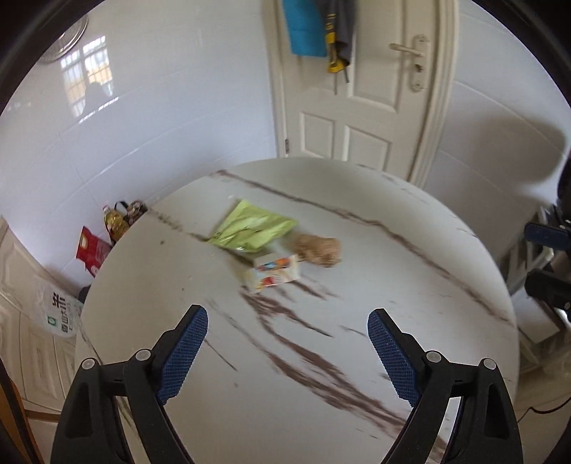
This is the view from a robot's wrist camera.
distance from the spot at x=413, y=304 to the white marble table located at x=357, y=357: 81 millimeters
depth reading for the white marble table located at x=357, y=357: 175 millimeters
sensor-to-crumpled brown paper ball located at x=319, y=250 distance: 230 millimeters
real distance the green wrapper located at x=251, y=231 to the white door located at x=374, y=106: 868 millimeters
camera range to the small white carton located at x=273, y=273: 219 millimeters
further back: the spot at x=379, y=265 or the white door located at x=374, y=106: the white door located at x=374, y=106
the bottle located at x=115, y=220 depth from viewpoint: 912 millimeters
